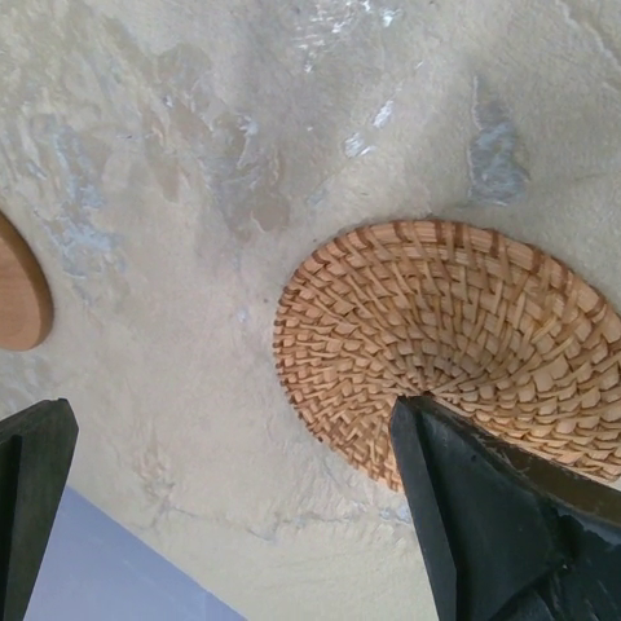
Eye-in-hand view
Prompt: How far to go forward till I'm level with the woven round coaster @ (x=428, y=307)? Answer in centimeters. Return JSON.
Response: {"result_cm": 2.1}

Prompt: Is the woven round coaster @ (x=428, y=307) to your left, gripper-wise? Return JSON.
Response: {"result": false}

